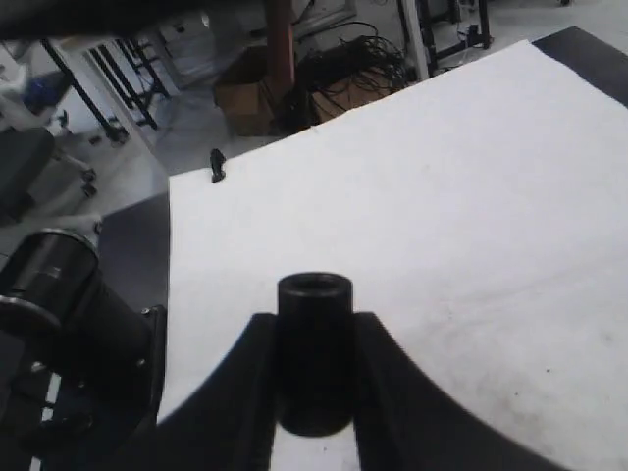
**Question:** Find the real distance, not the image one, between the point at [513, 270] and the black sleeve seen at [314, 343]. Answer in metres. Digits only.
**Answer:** 0.40

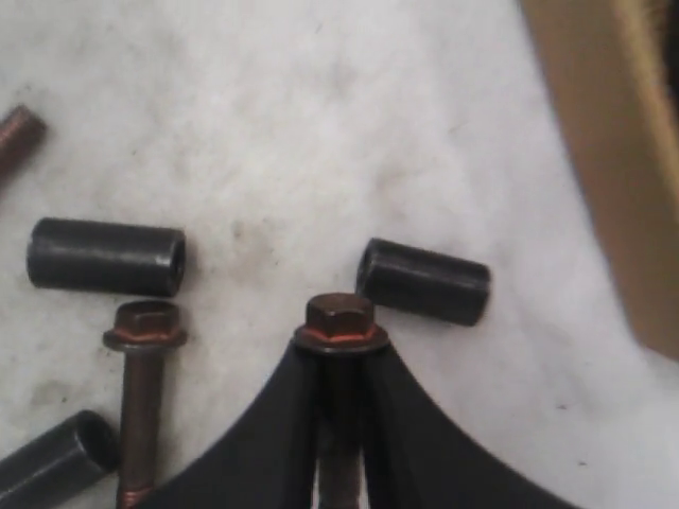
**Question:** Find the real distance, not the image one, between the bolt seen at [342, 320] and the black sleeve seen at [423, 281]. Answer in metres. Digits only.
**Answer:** 0.04

